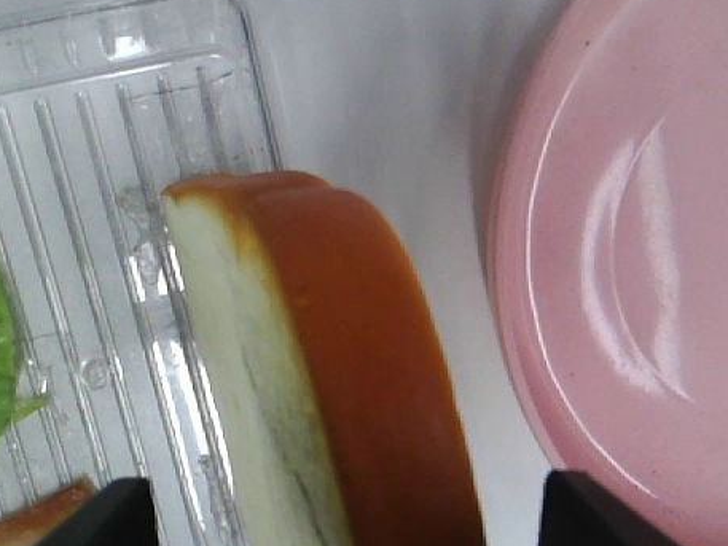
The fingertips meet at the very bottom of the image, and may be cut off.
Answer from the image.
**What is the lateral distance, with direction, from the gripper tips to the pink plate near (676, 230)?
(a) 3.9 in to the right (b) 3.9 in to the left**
(a)

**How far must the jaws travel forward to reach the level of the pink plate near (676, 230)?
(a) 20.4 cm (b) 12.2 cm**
(b)

